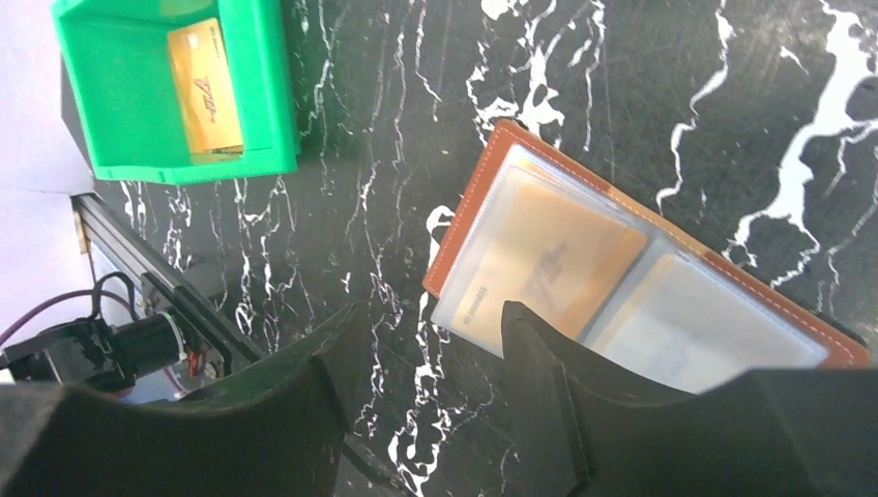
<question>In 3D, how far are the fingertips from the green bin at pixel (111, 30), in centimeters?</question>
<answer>33.2 centimetres.</answer>
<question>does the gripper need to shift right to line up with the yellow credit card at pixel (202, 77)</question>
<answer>No.</answer>
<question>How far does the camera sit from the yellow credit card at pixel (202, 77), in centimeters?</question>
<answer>32.7 centimetres.</answer>
